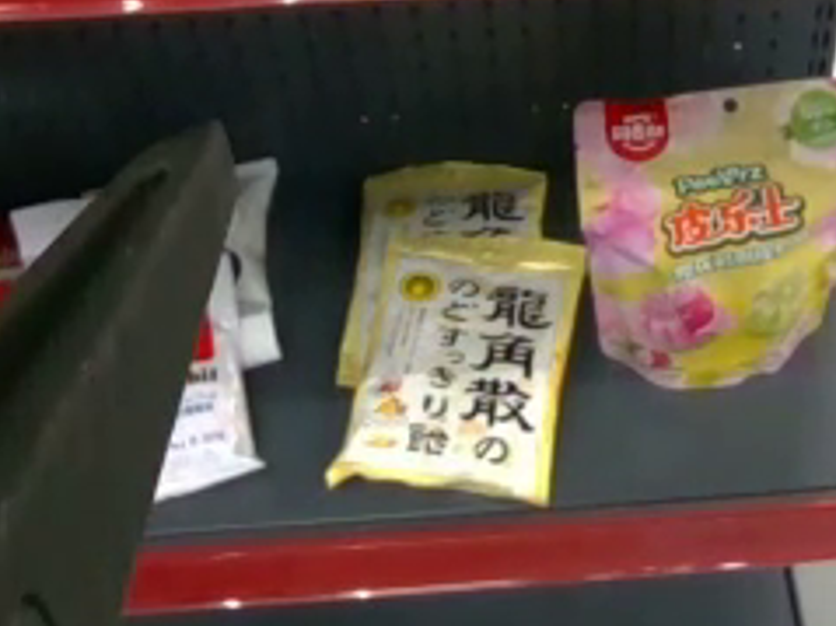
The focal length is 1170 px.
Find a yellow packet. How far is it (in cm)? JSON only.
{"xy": [463, 326], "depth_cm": 76.5}
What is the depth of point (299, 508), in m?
0.693
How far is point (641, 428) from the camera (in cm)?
74.0
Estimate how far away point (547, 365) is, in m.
0.747
